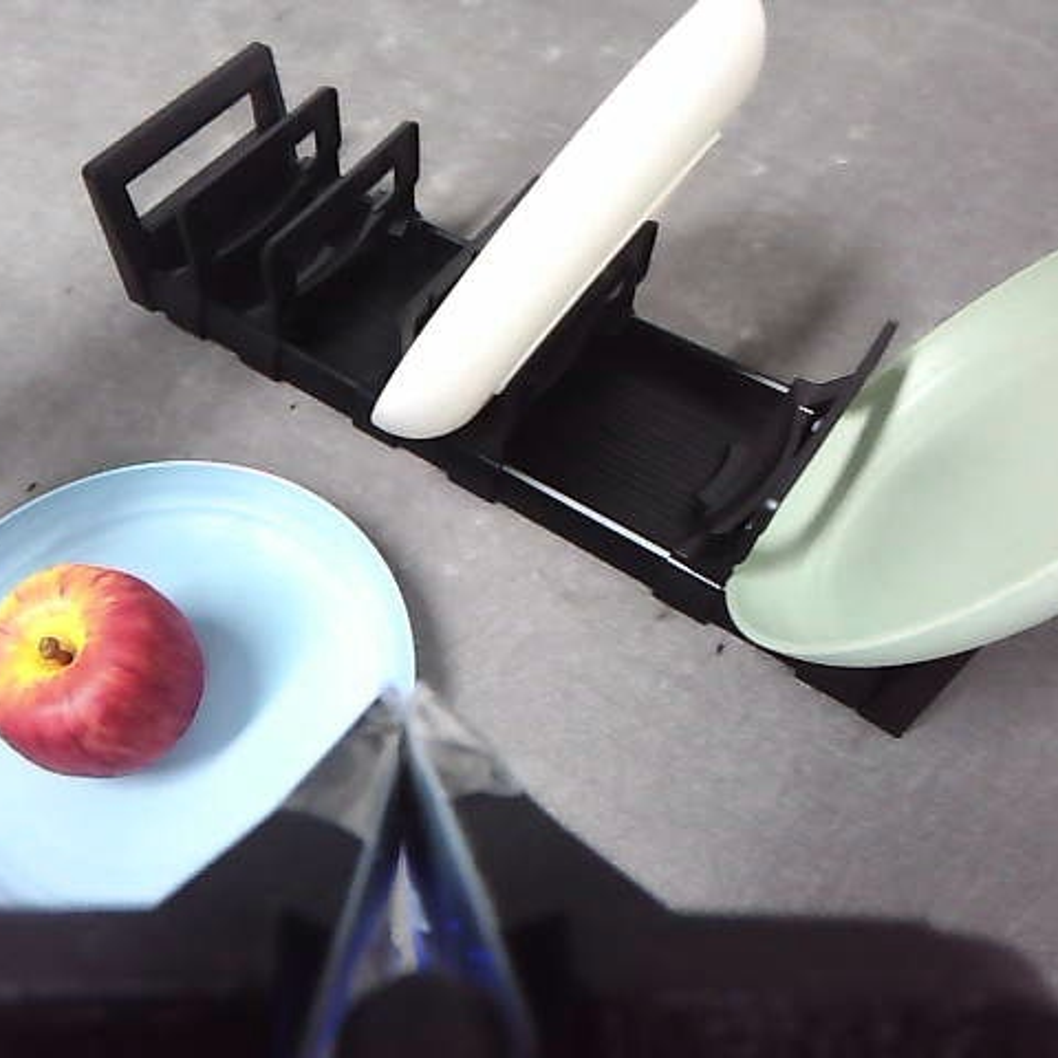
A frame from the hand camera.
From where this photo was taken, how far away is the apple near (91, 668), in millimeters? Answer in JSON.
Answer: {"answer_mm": 319}
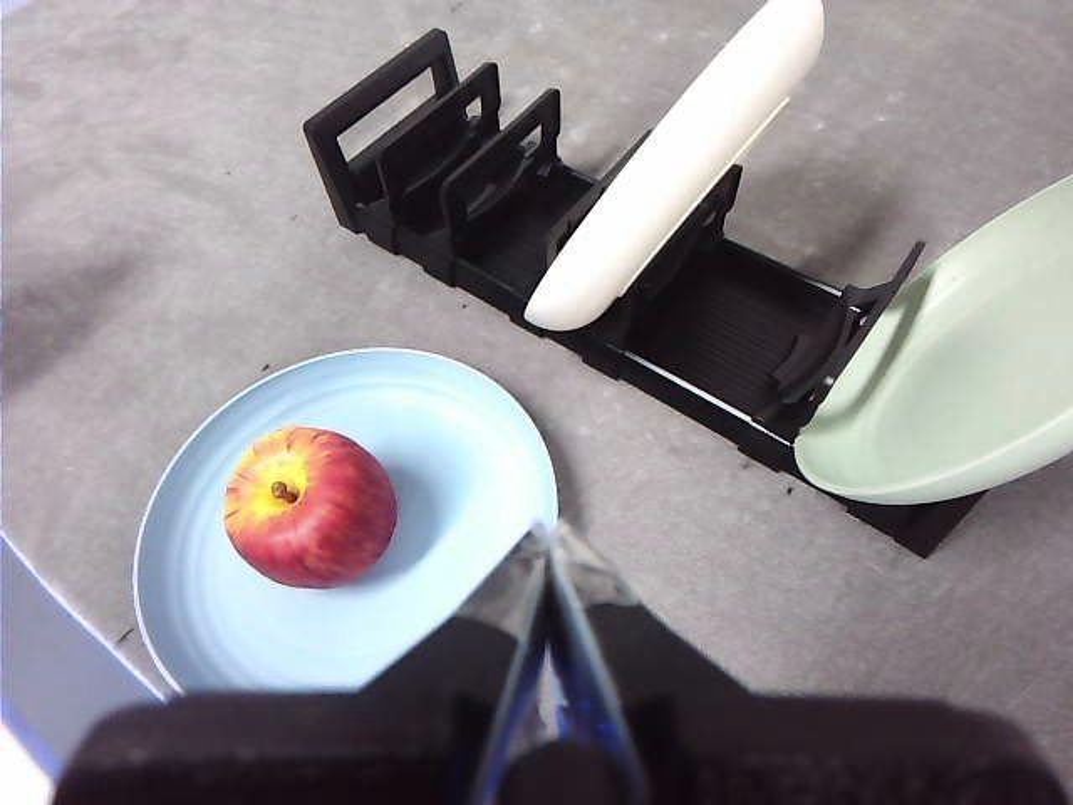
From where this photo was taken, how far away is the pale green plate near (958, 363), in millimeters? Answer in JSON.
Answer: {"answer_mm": 360}
